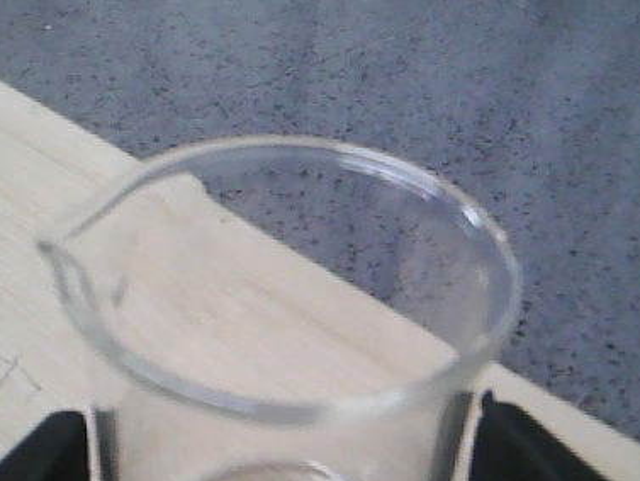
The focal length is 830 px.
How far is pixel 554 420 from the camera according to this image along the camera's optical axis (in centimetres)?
15.2

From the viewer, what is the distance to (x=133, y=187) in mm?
207

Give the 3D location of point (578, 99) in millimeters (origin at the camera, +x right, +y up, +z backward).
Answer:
(97, 53, -318)

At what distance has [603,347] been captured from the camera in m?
0.20

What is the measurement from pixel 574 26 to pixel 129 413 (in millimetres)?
309

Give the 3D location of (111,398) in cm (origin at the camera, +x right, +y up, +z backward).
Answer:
(-3.7, -2.8, -14.7)

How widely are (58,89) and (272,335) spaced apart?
0.549 ft

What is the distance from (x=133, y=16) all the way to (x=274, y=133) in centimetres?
11.8

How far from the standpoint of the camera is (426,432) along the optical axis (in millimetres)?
148

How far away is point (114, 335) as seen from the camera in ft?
0.52

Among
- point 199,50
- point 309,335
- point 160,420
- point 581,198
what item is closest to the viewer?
point 160,420

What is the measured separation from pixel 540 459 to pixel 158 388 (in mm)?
69

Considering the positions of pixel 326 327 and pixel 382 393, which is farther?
pixel 326 327

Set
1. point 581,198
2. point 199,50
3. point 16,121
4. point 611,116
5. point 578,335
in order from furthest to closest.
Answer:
point 199,50
point 611,116
point 581,198
point 16,121
point 578,335

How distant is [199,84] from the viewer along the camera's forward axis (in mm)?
306

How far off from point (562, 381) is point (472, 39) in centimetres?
20.8

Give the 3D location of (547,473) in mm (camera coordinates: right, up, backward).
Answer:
(25, -26, -93)

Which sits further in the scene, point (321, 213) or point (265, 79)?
point (265, 79)

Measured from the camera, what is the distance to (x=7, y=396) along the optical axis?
5.81 inches

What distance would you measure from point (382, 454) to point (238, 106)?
6.98 inches

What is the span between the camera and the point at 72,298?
0.545ft

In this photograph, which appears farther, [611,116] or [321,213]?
[611,116]

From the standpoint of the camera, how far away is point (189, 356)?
0.16 metres
